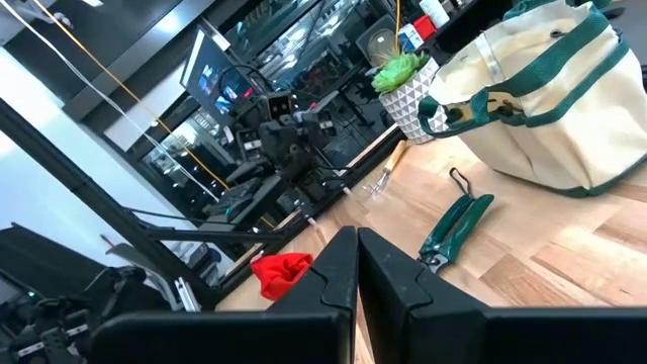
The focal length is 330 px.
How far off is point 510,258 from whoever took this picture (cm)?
About 30.7 cm from the camera.
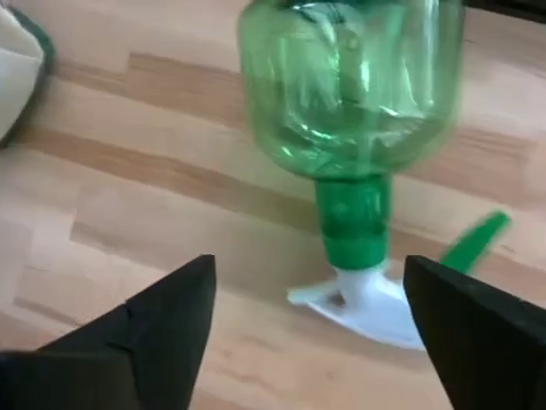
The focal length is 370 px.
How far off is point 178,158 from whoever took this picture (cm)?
About 21.0 cm from the camera.
